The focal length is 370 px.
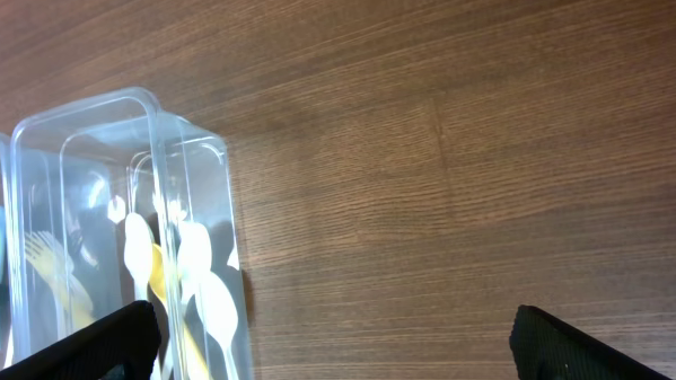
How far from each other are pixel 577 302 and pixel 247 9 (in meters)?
0.353

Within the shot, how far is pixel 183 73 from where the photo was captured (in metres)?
0.344

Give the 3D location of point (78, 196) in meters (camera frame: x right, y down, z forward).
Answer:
(-0.266, 0.007, 0.369)

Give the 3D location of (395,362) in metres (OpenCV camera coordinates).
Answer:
(0.044, 0.132, 0.279)

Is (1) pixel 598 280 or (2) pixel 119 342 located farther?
(1) pixel 598 280

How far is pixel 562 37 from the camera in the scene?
10.23 inches

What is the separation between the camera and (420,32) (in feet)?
0.941

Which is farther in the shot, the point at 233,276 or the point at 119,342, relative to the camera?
the point at 233,276

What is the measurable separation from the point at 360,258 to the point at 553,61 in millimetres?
202

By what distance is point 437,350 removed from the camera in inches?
10.70

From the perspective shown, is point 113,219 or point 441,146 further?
point 113,219

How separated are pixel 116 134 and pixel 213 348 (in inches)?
7.94

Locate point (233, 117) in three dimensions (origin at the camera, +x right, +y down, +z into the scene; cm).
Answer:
(-9.4, -6.5, 32.8)

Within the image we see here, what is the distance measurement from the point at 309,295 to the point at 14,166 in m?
0.242

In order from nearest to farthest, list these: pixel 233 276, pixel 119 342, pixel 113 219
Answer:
pixel 119 342 < pixel 233 276 < pixel 113 219

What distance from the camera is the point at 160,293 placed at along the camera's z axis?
33.3 cm

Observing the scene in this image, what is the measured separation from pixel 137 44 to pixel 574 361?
421 mm

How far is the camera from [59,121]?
25.9cm

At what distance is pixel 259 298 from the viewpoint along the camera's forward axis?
31.2 cm

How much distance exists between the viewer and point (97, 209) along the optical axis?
0.361 meters

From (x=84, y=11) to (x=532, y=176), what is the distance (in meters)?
0.463

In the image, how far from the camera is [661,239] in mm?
238

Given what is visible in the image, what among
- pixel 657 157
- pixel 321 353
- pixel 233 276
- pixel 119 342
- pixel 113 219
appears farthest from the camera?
pixel 113 219
